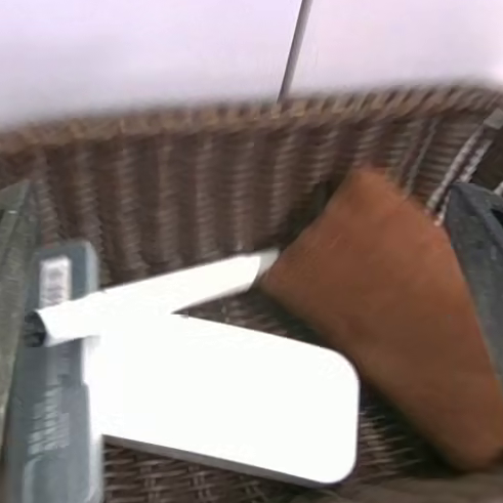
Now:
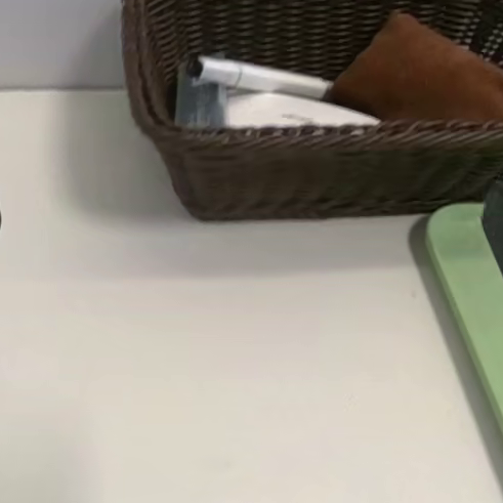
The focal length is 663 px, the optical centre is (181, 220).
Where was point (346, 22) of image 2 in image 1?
[283, 177]
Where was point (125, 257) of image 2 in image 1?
out of view
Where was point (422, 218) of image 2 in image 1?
hidden
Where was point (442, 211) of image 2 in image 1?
out of view
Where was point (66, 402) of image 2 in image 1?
out of view
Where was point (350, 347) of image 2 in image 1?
out of view
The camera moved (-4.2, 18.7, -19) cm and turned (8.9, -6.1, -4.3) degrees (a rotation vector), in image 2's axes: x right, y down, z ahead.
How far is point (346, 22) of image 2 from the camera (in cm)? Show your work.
In image 1: (283, 177)
Lens distortion: small
Without the rotation = (283, 177) rotated by (-8.9, 6.1, 4.3) degrees = (356, 291)
Parallax in y = 291 - 22 = 269 px
Pixels from centre = 291 - 220 = 71 px
Depth = (focal length × move down - pixels from centre × move ahead) / parallax = (663 × 18.7 - 71 × (-19)) / 269 = (12398.1 - (-1349)) / 269 = 13747.1 / 269 = 51.1 cm
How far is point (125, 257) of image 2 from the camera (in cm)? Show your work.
In image 1: out of view, so can't triangulate
Depth ≈ 42.8 cm
